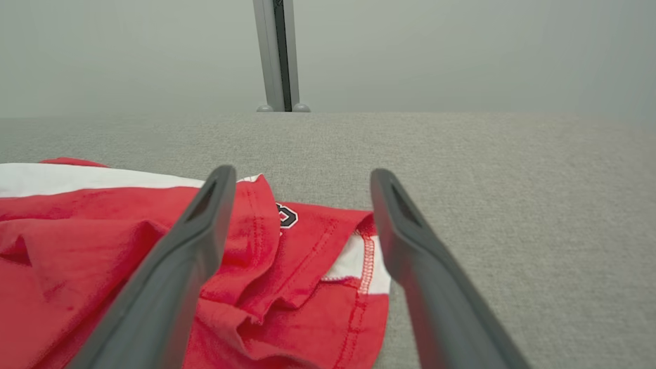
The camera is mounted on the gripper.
Which is further into the scene, the spot at pixel column 200, row 109 or the spot at pixel column 127, row 114?
=> spot at pixel column 200, row 109
Does the gap between the lens and the spot at pixel column 421, row 174 exceed 53 centimeters? (yes/no)
=> no
Tell me the distance from the viewpoint to the spot at pixel column 88, row 22. (in cm) Leave out the unit.
=> 62.6
Depth to the spot at pixel column 519, row 31, please. (in cm) Leave out the unit.
=> 60.3
Compared with the spot at pixel column 408, row 171, is the spot at pixel column 478, row 117 closer to the camera? (yes/no)
=> no
How far apart are the spot at pixel column 200, row 109 and the spot at pixel column 408, row 171 in real space, point to point in cm? Leave out the unit.
=> 57.3
Between the spot at pixel column 88, row 22 and the spot at pixel column 127, row 114, how far is it in cm? Leave out the unit.
=> 37.3
